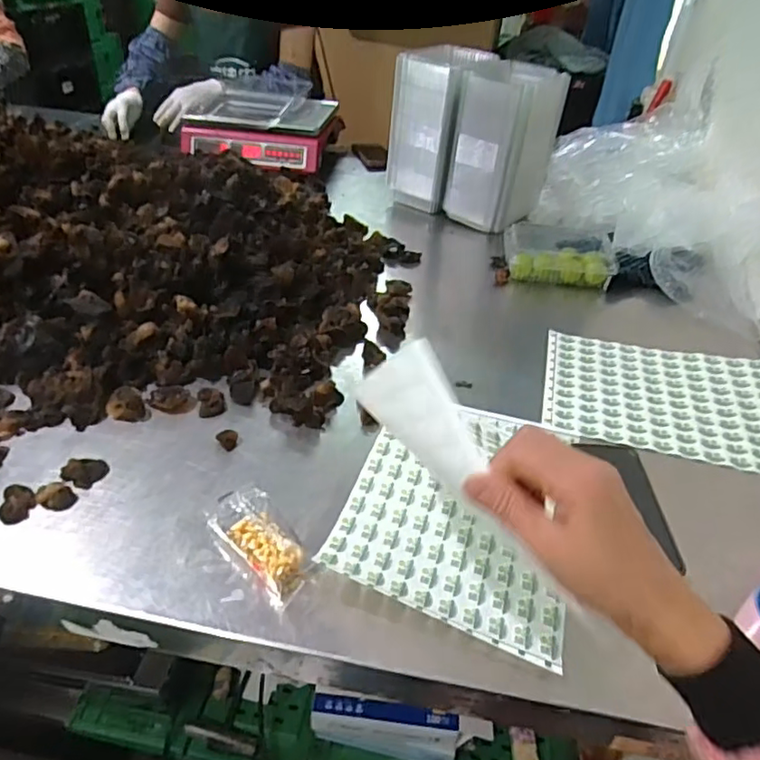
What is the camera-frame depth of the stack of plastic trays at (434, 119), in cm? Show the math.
Edges: (457, 46), (396, 202)
True size parallel to the image plane ~ 32.2 cm
Size in pixels = sqrt((457 - 396)**2 + (202 - 46)**2) = 168 px
Focal length ~ 590 px
Depth = focal length * true size / size in pixels = 590 * 32.2 / 168 = 113.1 cm
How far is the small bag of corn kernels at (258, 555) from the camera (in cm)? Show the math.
Edges: (220, 498), (290, 600)
True size parallel to the image plane ~ 10.8 cm
Size in pixels = sqrt((290 - 220)**2 + (600 - 498)**2) = 124 px
Depth = focal length * true size / size in pixels = 590 * 10.8 / 124 = 51.4 cm
